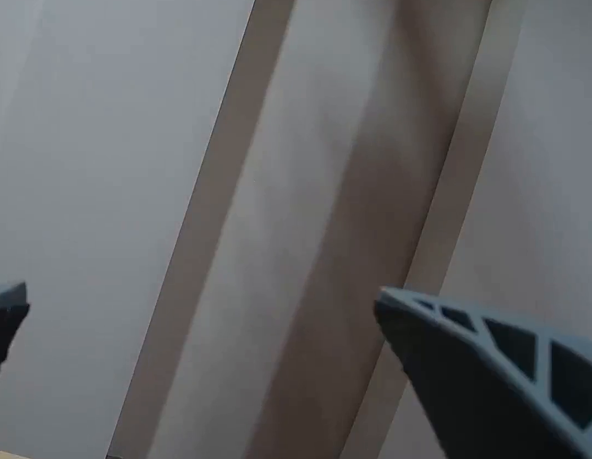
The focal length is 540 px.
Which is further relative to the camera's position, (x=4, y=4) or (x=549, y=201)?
(x=549, y=201)

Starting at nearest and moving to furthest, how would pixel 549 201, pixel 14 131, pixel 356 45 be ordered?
pixel 14 131 → pixel 356 45 → pixel 549 201

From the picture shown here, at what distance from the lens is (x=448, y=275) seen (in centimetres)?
164.8

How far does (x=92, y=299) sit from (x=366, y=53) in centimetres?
107.3

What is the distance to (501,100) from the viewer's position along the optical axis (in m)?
1.59

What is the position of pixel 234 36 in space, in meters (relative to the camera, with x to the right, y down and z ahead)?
(-0.144, -0.480, 1.298)

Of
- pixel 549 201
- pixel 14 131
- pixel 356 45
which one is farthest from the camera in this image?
pixel 549 201

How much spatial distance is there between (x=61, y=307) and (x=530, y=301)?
1.40 metres

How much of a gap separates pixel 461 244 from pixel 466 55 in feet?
2.03

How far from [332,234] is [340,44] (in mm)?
583

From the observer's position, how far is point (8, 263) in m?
1.25

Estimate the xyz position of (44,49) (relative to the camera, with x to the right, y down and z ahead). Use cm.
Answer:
(-59.4, -42.0, 116.1)

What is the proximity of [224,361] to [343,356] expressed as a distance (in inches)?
15.46

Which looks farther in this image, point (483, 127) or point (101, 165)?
point (483, 127)

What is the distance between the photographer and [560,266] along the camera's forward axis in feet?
5.87

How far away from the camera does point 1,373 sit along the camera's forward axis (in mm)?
1299

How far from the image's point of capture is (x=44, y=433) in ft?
4.48

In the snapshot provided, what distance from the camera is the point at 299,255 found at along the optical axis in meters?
1.69

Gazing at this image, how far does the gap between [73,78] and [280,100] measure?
62.0 centimetres

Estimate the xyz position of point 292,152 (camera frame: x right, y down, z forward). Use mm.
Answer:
(-2, -221, 1617)

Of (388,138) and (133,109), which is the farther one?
(388,138)

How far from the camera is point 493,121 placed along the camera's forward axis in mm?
1600

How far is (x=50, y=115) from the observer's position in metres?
1.20
